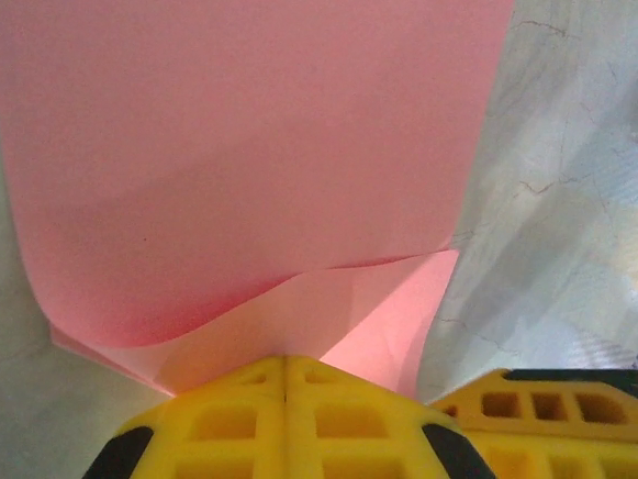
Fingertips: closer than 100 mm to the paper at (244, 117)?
Yes.

